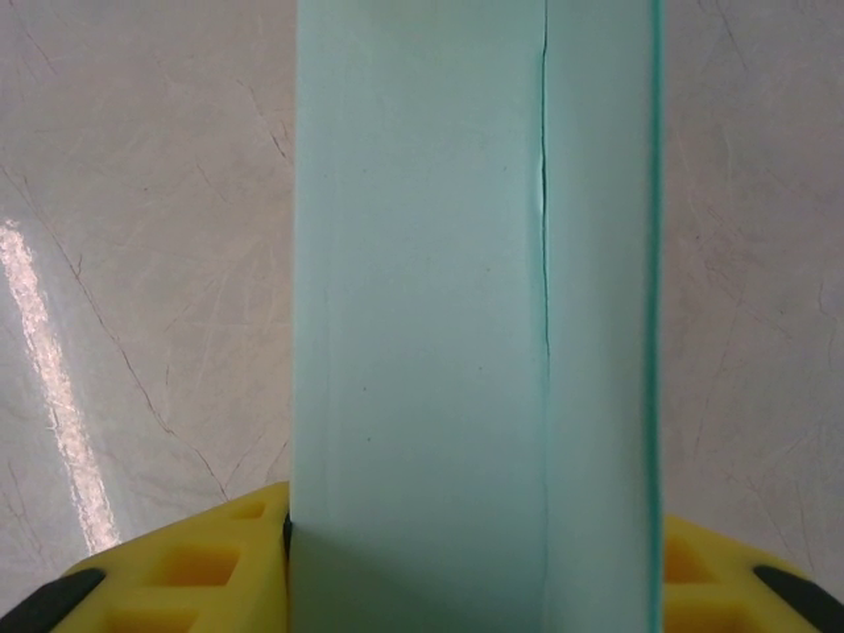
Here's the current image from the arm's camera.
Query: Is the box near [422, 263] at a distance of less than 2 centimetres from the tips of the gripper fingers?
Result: no
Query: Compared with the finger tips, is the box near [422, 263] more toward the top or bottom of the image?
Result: top
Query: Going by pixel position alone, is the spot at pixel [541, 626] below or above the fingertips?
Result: below
